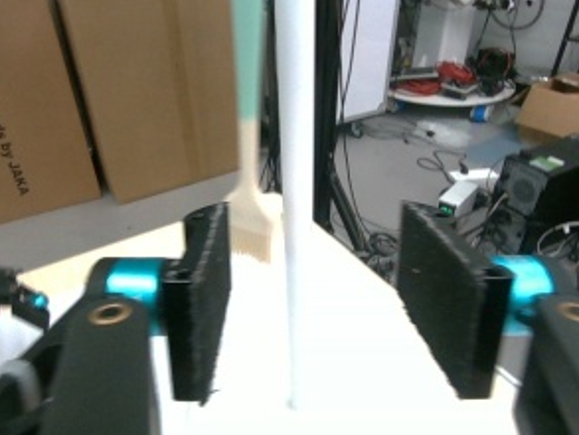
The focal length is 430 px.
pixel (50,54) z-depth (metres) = 1.58
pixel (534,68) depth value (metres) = 3.07
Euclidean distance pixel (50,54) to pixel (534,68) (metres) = 3.04
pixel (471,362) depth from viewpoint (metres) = 0.08
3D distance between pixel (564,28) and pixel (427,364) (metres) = 3.24
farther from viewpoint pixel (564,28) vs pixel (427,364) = pixel (564,28)
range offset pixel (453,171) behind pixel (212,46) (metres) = 0.41
